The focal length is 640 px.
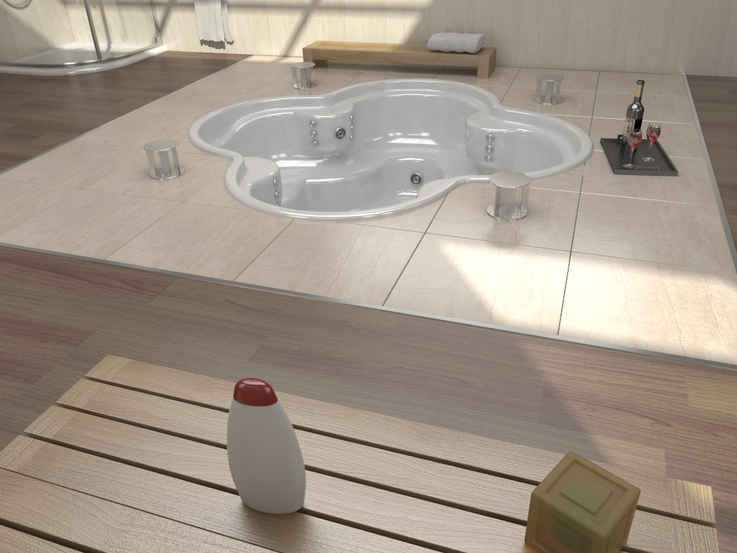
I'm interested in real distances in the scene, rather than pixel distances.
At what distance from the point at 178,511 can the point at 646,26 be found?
398cm

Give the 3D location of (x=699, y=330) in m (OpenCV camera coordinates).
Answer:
(0.89, 0.15, 1.73)

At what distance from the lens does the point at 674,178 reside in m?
2.61

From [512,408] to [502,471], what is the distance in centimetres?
35

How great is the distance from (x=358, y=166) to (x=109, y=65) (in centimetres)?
212

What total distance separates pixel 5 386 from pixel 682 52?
403 cm

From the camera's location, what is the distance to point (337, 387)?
158 centimetres

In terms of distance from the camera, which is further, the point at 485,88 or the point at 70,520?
the point at 485,88

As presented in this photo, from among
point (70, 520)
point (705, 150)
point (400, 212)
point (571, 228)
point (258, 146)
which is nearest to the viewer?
point (70, 520)

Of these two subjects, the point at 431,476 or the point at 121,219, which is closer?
the point at 431,476

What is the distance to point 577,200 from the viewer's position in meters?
2.46

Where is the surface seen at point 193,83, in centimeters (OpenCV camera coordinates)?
(-115, -127, 419)

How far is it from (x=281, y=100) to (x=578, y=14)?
1.94 metres

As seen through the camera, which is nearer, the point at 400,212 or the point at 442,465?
the point at 442,465

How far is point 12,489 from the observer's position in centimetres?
105

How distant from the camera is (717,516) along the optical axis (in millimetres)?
1224

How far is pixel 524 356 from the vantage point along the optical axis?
65.3 inches

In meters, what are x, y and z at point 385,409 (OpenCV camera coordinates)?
(0.04, 0.31, 1.50)

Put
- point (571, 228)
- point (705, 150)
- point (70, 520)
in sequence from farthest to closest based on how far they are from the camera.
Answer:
point (705, 150), point (571, 228), point (70, 520)

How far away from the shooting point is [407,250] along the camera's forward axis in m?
2.16

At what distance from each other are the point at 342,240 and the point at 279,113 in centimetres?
178

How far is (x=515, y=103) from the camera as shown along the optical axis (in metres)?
3.58

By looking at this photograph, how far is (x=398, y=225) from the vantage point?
2330 mm
